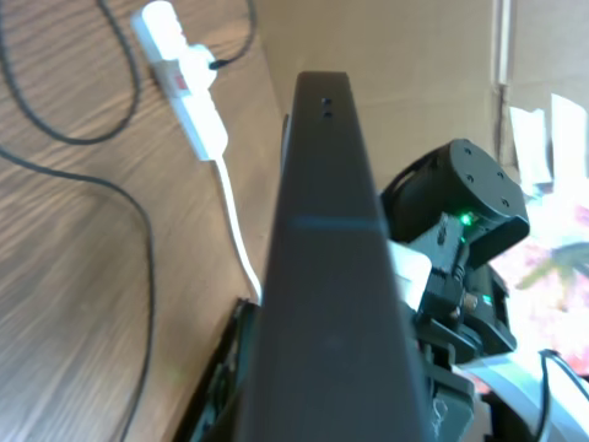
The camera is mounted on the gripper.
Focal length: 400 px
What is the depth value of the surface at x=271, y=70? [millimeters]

Estimated at 828 millimeters.

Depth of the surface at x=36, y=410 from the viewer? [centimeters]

The camera is 32.9 centimeters from the surface at x=36, y=410.

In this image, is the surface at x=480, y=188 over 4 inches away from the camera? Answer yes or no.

Yes

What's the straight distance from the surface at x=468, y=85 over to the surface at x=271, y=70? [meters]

I'd say 0.387 meters.

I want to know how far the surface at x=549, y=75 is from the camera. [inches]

About 28.3 inches.

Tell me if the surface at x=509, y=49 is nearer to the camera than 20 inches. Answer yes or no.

No

